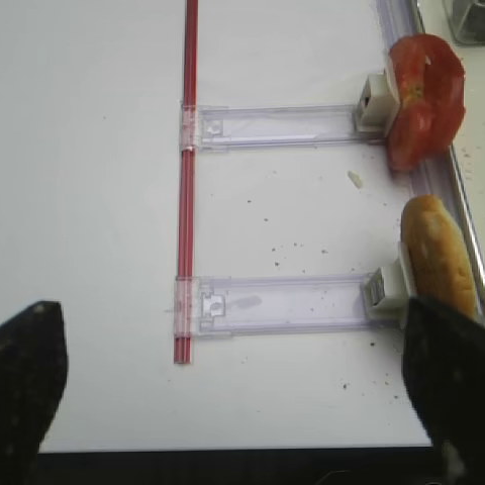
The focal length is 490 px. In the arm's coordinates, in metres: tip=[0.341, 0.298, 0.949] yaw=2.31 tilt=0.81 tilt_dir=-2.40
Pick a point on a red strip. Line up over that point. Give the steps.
Red strip: at (185, 232)
Going straight down, the gripper lands at: (232, 403)
Gap right in the image: about -0.032 m
Gap up in the image: about 0.110 m
Image right, in the arm's axes = (cos(yaw), sin(yaw)) = (cos(2.31), sin(2.31)) = (-0.674, 0.739)
Image up, in the arm's axes = (-sin(yaw), cos(yaw)) = (-0.739, -0.674)
Move = gap right * image right + gap up * image up = -0.032 * (-0.674, 0.739) + 0.110 * (-0.739, -0.674) = (-0.060, -0.098) m
Goal = tip + move = (0.341, 0.298) + (-0.060, -0.098) = (0.281, 0.200) m
Distance to move = sqrt((-0.060)^2 + (-0.098)^2) = 0.115 m
Lined up before the move (within 0.02 m)? 0.115 >= 0.02, so no
